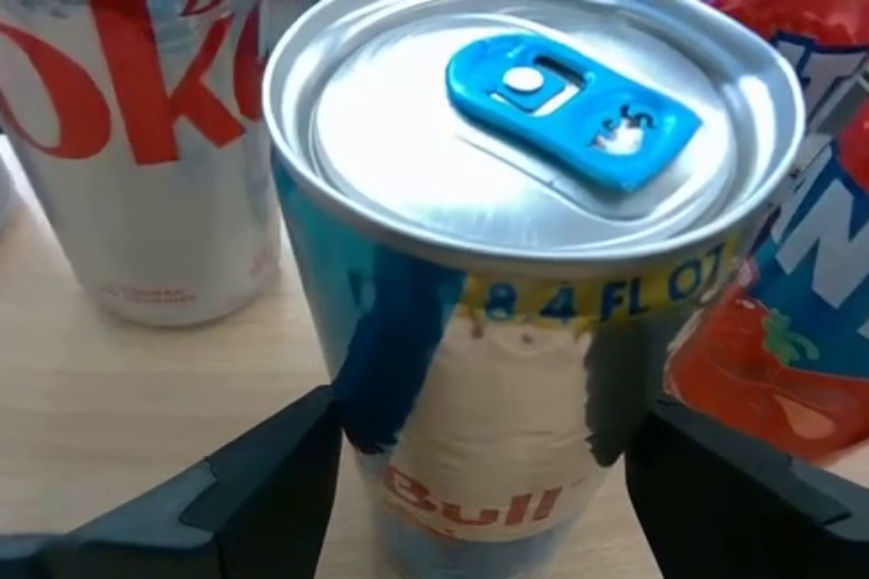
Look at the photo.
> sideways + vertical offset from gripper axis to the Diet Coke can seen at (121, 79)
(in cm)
You'd move 7.2 cm left and 6.0 cm up.
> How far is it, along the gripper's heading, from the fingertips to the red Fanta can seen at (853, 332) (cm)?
Approx. 2.7 cm.
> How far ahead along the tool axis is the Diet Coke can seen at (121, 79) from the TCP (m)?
The Diet Coke can seen at (121, 79): 0.025 m.
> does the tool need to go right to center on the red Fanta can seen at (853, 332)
Yep.
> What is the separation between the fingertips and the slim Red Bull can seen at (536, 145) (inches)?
I'd put it at 2.3 in.
